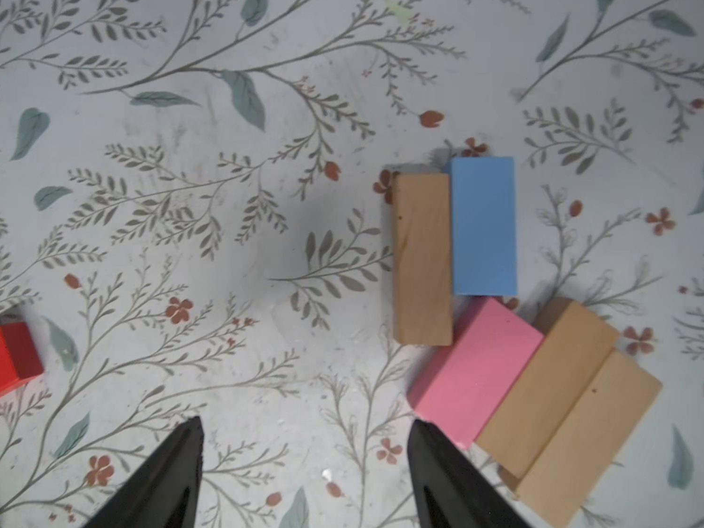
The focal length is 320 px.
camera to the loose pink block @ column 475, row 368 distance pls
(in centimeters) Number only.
15.5
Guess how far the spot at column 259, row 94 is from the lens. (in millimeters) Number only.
168
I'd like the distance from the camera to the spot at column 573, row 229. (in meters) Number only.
0.174
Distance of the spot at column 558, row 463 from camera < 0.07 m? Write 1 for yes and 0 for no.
0
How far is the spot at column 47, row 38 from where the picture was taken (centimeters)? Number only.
16.3
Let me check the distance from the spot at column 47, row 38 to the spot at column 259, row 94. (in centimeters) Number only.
13.5
